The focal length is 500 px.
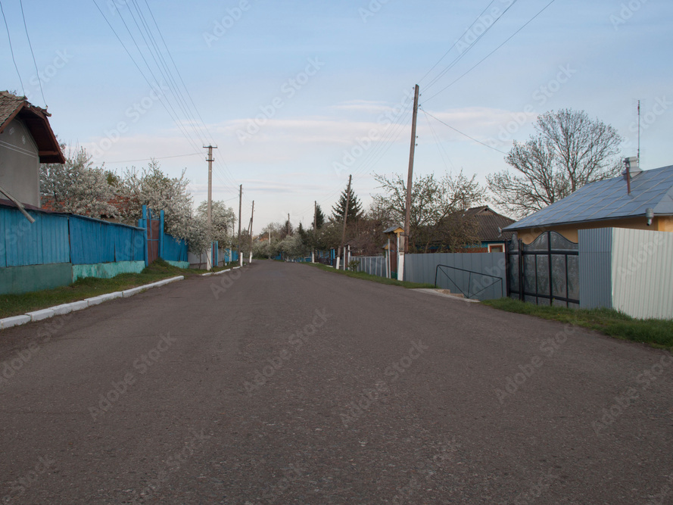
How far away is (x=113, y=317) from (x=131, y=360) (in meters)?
4.15

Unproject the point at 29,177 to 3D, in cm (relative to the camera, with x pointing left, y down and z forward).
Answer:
(1184, -288, 1916)

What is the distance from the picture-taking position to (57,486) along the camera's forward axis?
9.45 ft

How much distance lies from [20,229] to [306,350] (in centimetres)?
896

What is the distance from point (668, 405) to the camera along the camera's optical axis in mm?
4555

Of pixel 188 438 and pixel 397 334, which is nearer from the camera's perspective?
pixel 188 438

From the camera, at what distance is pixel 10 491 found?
2816mm

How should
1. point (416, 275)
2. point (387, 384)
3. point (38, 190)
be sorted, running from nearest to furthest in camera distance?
1. point (387, 384)
2. point (38, 190)
3. point (416, 275)

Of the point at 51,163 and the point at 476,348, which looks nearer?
the point at 476,348

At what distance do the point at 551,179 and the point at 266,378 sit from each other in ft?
120

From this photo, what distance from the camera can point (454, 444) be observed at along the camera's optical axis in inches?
140

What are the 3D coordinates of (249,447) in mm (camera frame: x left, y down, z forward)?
(596, 1337, 3439)

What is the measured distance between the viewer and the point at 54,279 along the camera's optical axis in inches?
520

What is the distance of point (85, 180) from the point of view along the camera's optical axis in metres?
23.1

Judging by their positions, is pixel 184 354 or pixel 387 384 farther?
pixel 184 354

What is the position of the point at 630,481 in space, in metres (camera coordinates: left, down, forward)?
(-1.76, 1.37, 3.07)

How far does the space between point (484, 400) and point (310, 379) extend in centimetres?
169

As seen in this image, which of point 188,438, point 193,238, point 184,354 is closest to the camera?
point 188,438

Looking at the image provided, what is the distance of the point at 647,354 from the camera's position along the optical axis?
268 inches

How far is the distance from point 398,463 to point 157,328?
6.03 meters

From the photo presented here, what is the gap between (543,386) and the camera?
5.06 m

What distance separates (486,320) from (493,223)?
124 feet

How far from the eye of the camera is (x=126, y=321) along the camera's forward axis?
9.08 m
